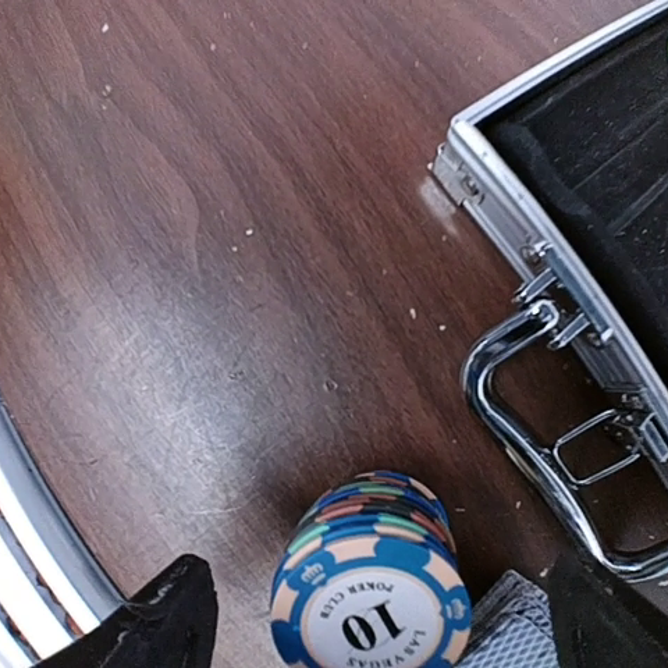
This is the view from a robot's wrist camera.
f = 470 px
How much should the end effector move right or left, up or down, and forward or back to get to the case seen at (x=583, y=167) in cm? right by 7.0 cm, up by 8.1 cm, forward by 9.2 cm
